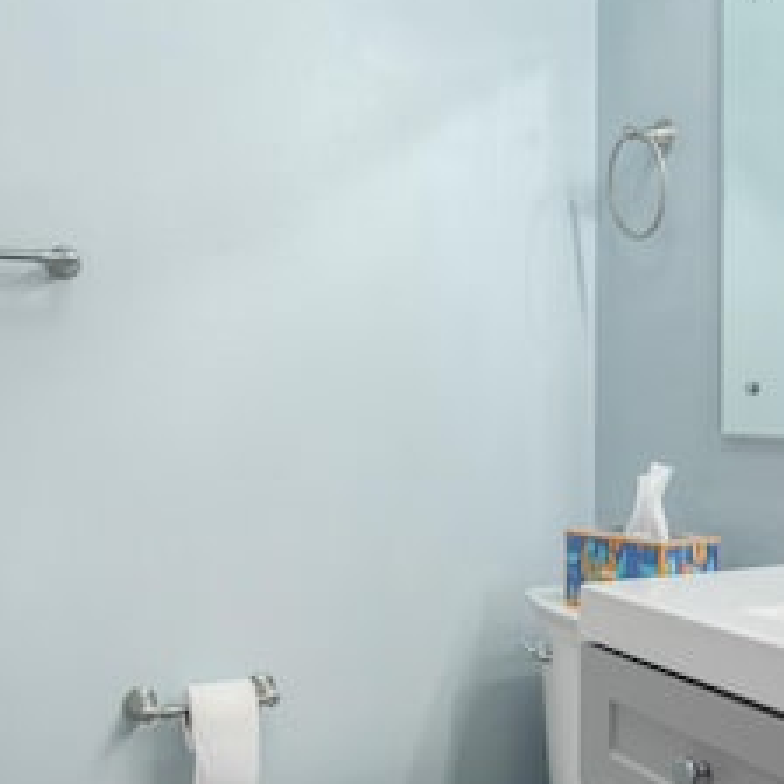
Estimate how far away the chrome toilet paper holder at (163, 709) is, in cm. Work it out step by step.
Opposite edges: (121, 708), (279, 687)
Real size ~ 24.7 cm
Size in pixels = sqrt((279 - 121)**2 + (708 - 687)**2) = 159 px
Focal length ~ 1030 px
Depth = focal length * real size / size in pixels = 1030 * 24.7 / 159 = 160.0 cm
